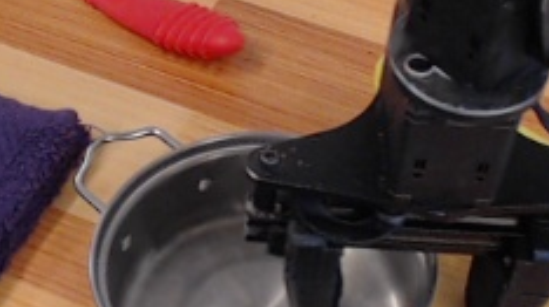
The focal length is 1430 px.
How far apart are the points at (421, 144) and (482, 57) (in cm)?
3.6
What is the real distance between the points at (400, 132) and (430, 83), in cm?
2.5
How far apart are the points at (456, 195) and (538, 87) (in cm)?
4.3
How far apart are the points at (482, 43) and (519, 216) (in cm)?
8.6
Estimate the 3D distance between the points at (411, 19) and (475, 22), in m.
0.022
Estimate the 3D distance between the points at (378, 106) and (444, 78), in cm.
5.7
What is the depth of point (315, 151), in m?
0.387
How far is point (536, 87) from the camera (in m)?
0.345
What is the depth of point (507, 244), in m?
0.398
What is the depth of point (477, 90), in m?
0.339
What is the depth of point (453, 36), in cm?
33.7
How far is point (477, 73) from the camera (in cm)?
33.6
